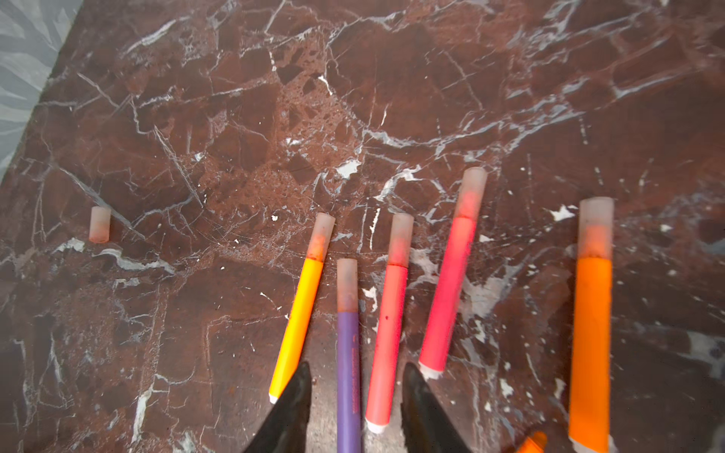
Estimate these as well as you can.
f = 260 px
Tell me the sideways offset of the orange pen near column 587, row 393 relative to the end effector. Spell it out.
thirteen centimetres to the right

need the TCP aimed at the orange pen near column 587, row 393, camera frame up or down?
down

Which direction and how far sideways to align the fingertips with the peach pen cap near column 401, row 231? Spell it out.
four centimetres to the right

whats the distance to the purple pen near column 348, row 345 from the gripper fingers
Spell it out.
eight centimetres

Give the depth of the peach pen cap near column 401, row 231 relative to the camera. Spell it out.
eighteen centimetres

